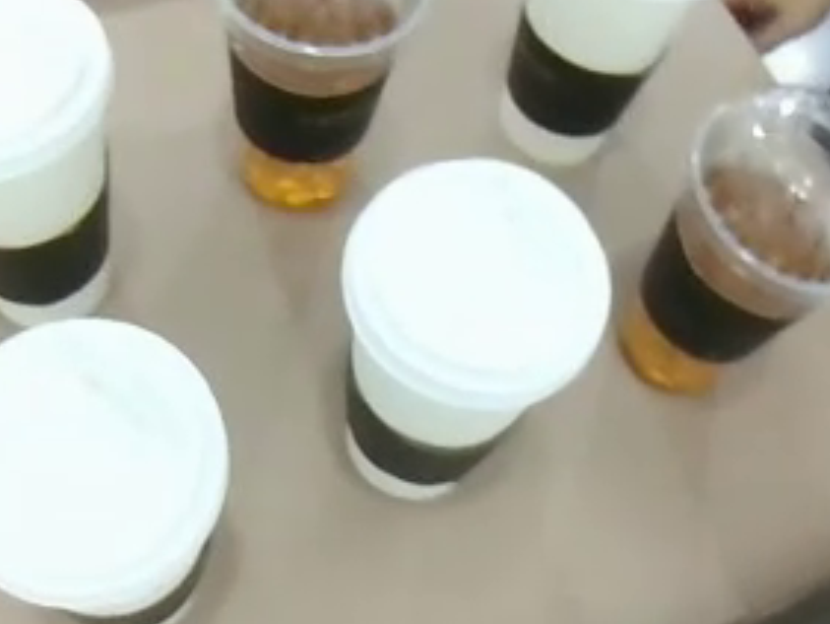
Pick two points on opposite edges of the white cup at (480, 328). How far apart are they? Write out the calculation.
True span ~ 8.3 cm
Opposite edges: (353, 331), (604, 326)
Span in pixels = sqrt((604 - 353)**2 + (331 - 326)**2) = 251 px
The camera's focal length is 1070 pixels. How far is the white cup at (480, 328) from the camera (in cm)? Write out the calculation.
Depth = focal length * true span / span in pixels = 1070 * 8.3 / 251 = 35.4 cm
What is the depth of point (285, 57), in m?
0.402
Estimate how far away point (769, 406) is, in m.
0.536
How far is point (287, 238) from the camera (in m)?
0.532
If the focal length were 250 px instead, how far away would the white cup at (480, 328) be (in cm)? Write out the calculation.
Depth = focal length * true span / span in pixels = 250 * 8.3 / 251 = 8.3 cm
